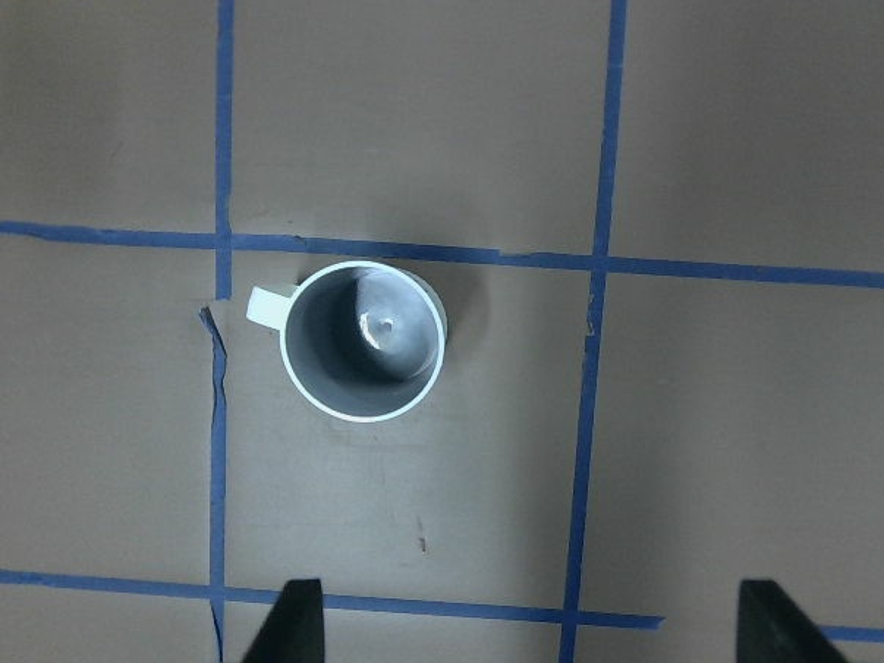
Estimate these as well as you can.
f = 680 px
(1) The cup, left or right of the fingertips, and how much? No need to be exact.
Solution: 3 inches left
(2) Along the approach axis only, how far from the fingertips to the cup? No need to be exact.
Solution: 11 inches
